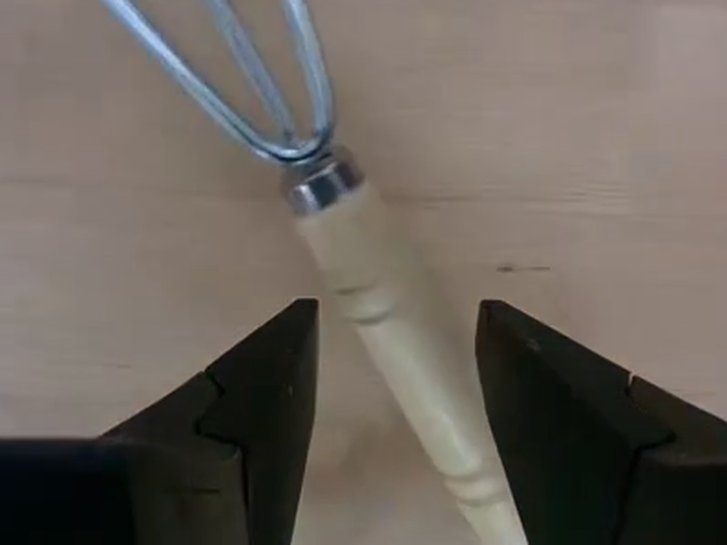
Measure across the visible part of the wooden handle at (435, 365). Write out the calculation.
True span ≈ 1.7 cm
Edges: (393, 392), (460, 351)
Span in pixels = √((460 − 393)² + (392 − 351)²) = 79 px
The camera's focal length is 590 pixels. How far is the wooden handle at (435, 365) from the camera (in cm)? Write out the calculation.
Distance = focal length × true span ÷ span in pixels = 590 × 1.7 ÷ 79 = 12.7 cm
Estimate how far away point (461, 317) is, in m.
0.14
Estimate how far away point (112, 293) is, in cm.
12.8
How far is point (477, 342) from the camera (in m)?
0.10
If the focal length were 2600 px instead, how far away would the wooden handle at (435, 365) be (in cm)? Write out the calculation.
Distance = focal length × true span ÷ span in pixels = 2600 × 1.7 ÷ 79 = 55.9 cm
